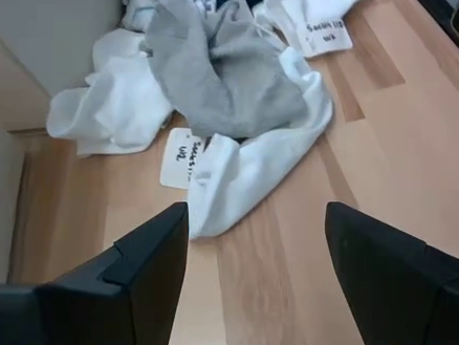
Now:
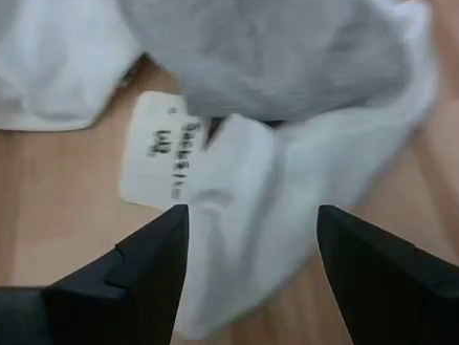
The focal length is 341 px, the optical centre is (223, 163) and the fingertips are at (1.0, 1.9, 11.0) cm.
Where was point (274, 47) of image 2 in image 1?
[238, 101]
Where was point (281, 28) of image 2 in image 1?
[242, 91]
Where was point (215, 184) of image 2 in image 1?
[205, 168]
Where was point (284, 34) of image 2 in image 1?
[243, 93]
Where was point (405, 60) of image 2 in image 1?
[307, 102]
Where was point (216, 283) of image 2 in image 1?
[206, 213]
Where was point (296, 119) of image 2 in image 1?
[250, 136]
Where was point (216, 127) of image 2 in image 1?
[208, 142]
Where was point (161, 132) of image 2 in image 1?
[182, 147]
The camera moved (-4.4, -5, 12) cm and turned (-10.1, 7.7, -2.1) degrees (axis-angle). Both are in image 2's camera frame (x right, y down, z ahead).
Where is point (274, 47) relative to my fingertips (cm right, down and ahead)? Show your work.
Match in image 1: (238, 101)
Lens distortion: small
With the camera's turn undone = (238, 101) rotated by (10.1, -7.7, 2.1) degrees = (195, 36)
Disparity in x = 195 - 274 = -79 px
Pixels from centre = 195 - 223 = -28 px
Depth = (focal length * move right - pixels from centre * move ahead) / disparity = (341 * (-4.4) - (-28) * 12) / (-79) = (-1500.4 - (-336)) / (-79) = -1164.4 / (-79) = 14.7 cm
Right of the camera = (x - centre x) * depth / focal length = (274 - 223) * 14.7 / 341 = 2.2 cm
Down from the camera = (y - centre y) * depth / focal length = (47 - 163) * 14.7 / 341 = -5.0 cm
Offset = (right, down, depth) - fingertips = (2.2, -5.0, 14.7) - (1.0, 1.9, 11.0) = (1.2, -6.9, 3.7) cm
Between the fingers? no
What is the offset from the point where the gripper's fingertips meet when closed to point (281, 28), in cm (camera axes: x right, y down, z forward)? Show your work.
Match in image 1: (242, 91)
Lens distortion: small
With the camera's turn undone = (242, 91) rotated by (10.1, -7.7, 2.1) degrees = (200, 25)
Disparity in x = 200 - 281 = -81 px
Pixels from centre = 200 - 223 = -23 px
Depth = (focal length * move right - pixels from centre * move ahead) / disparity = (341 * (-4.4) - (-23) * 12) / (-81) = (-1500.4 - (-276)) / (-81) = -1224.4 / (-81) = 15.1 cm
Right of the camera = (x - centre x) * depth / focal length = (281 - 223) * 15.1 / 341 = 2.6 cm
Down from the camera = (y - centre y) * depth / focal length = (28 - 163) * 15.1 / 341 = -6.0 cm
Offset = (right, down, depth) - fingertips = (2.6, -6.0, 15.1) - (1.0, 1.9, 11.0) = (1.6, -7.9, 4.1) cm
Between the fingers? no
